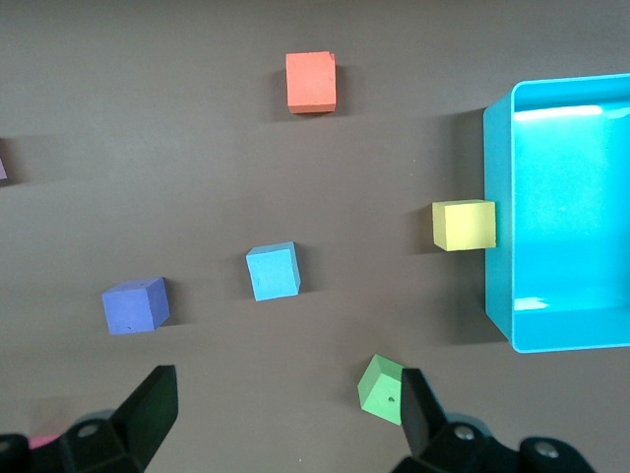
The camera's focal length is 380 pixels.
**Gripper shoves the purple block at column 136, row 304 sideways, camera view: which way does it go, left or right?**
left

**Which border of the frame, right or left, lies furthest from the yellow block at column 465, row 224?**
left

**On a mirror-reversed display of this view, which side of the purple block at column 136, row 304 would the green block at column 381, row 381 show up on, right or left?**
left

